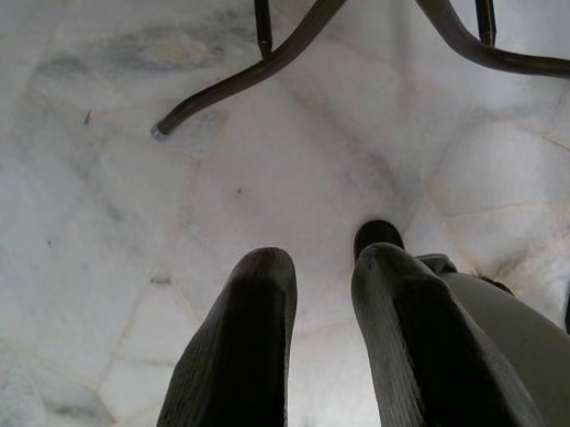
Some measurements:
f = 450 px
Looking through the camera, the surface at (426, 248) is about 640 mm away.
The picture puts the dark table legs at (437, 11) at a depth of 385 mm.
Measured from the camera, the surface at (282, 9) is 686 mm away.
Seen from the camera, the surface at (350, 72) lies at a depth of 667 mm.
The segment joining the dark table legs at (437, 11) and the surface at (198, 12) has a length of 441 mm.
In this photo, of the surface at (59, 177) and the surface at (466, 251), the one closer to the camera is the surface at (466, 251).
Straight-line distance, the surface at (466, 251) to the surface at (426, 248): 56 mm.
